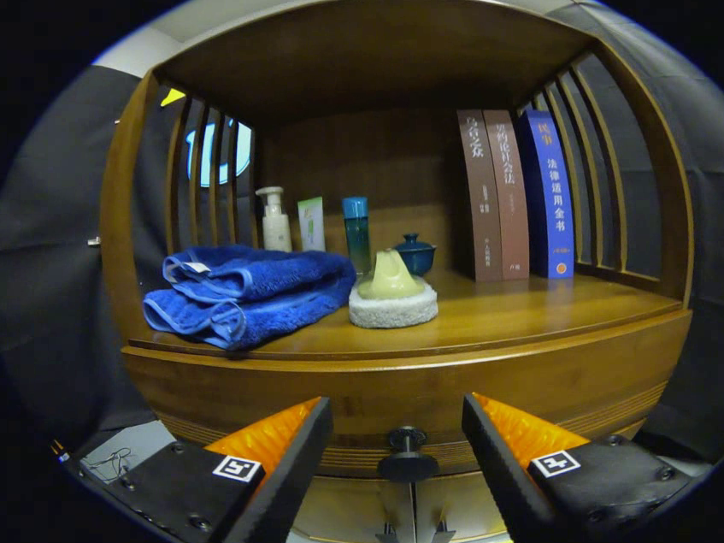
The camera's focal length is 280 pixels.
Q: Could you tell me how far apart the small dark blue lidded pot at column 414, row 252 and the spot at column 526, row 309 really are (centimeters)? Reply in plain English.
A: It's about 20.0 cm.
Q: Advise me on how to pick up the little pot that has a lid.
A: Grip it gently around the body and keep it upright so the lid doesn't fall off.
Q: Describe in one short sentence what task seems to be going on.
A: A gripper seems to be facing a wooden cabinet, perhaps to tidy or wipe its shelf.
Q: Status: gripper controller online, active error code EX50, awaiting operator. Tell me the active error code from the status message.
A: EX50
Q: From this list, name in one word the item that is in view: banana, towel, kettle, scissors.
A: Towel
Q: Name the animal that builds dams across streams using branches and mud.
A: The beaver
